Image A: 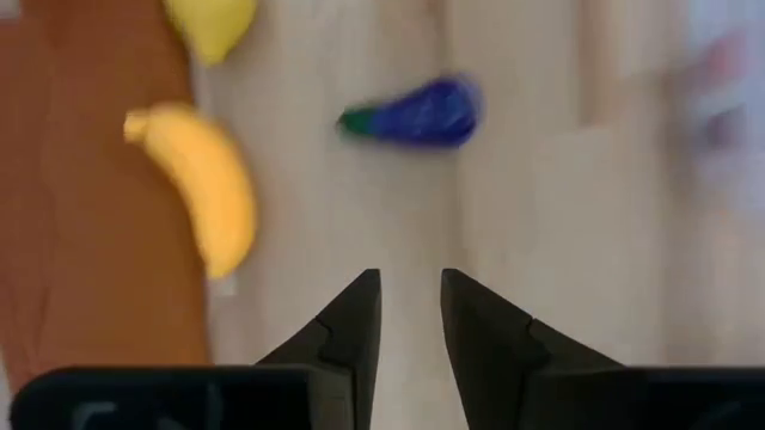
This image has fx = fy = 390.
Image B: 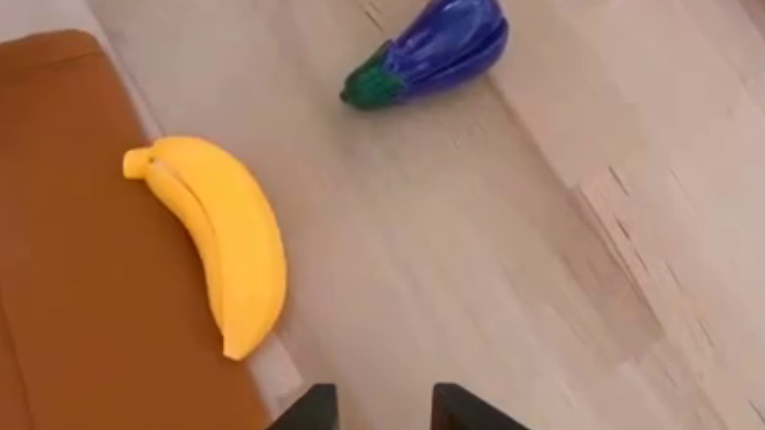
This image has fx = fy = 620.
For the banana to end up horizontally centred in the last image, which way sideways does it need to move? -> right
